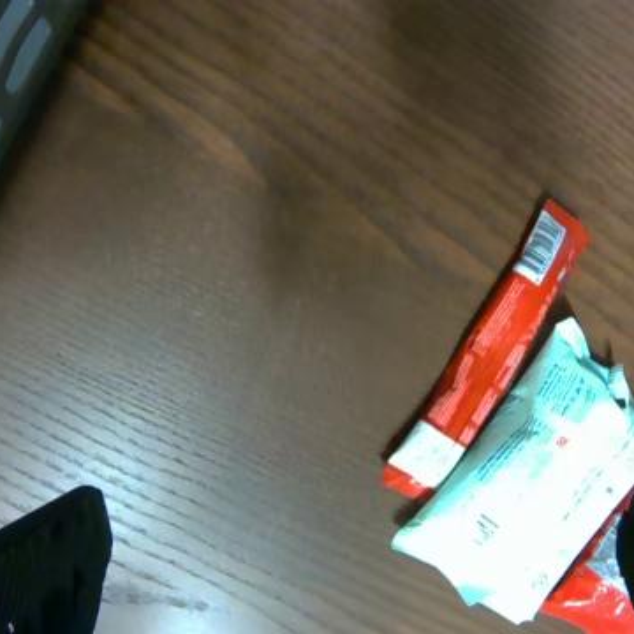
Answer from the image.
(1) Pushing a blind up over this picture from the bottom, which disappears first: the red snack pouch at [471, 388] or the packet at [506, 525]?
Solution: The packet
(2) Which side edge, right or left, could the red snack pouch at [471, 388] reach with the shorter sideways trip?
Solution: Right
(3) If the gripper slid straight sideways into the packet at [506, 525], which side of the packet at [506, 525], as the camera sees it, would not take the hit, right or left?
Solution: Right
(4) Bucketing x into two bins where bin 0 is the left half, which does the red snack pouch at [471, 388] fall in, column 0 or column 1?
Solution: Column 1
